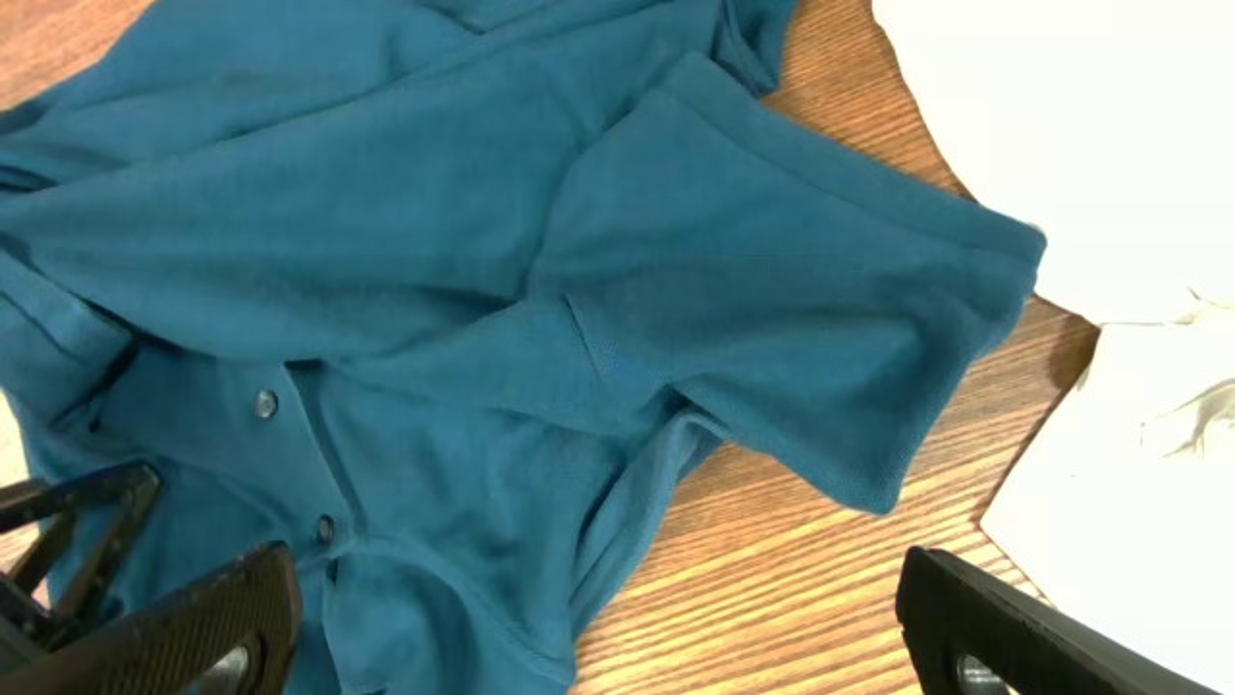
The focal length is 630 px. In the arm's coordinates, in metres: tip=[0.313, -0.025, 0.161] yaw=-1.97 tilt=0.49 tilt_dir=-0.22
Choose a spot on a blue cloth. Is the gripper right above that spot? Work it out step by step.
Blue cloth: at (456, 221)
Going straight down, the gripper lands at: (650, 456)
Error right in the picture ~ -0.084 m
Error up in the picture ~ 0.099 m
Picture right, in the arm's axes = (cos(yaw), sin(yaw)) = (cos(-1.97), sin(-1.97)) = (-0.389, -0.921)
Picture up, in the arm's axes = (-sin(yaw), cos(yaw)) = (0.921, -0.389)
Move = error right * picture right + error up * picture up = -0.084 * (-0.389, -0.921) + 0.099 * (0.921, -0.389) = (0.124, 0.039) m
Target = tip + move = (0.313, -0.025) + (0.124, 0.039) = (0.437, 0.014) m
Distance to move = sqrt(0.124**2 + 0.039**2) = 0.130 m
Lined up (within 0.02 m)? 0.130 >= 0.02, so no
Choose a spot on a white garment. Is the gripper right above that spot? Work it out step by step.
White garment: at (1073, 93)
Going straight down, the gripper lands at: (650, 456)
Error right in the picture ~ 0.169 m
Error up in the picture ~ 0.145 m
Picture right, in the arm's axes = (cos(yaw), sin(yaw)) = (cos(-1.97), sin(-1.97)) = (-0.389, -0.921)
Picture up, in the arm's axes = (-sin(yaw), cos(yaw)) = (0.921, -0.389)
Move = error right * picture right + error up * picture up = 0.169 * (-0.389, -0.921) + 0.145 * (0.921, -0.389) = (0.068, -0.212) m
Target = tip + move = (0.313, -0.025) + (0.068, -0.212) = (0.381, -0.237) m
Distance to move = sqrt(0.068**2 + (-0.212)**2) = 0.223 m
Lined up (within 0.02 m)? 0.223 >= 0.02, so no
